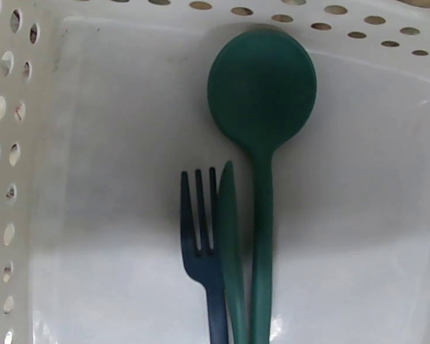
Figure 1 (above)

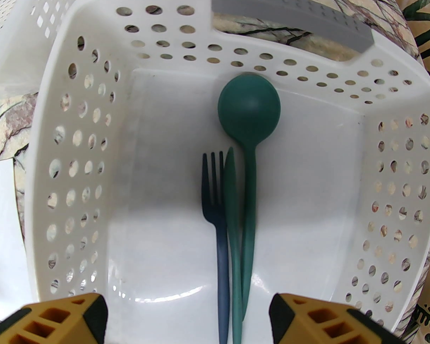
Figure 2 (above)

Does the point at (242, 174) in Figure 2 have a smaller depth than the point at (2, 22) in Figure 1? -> no
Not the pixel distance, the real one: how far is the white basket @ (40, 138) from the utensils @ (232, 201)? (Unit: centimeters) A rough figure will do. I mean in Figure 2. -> 12 cm
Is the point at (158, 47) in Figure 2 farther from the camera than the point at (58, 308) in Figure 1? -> no
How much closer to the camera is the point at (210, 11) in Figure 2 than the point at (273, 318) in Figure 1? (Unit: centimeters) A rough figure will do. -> 7 cm
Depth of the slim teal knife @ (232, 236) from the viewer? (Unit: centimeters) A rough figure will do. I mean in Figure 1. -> 15 cm
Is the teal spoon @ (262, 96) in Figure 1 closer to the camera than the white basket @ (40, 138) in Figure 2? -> no
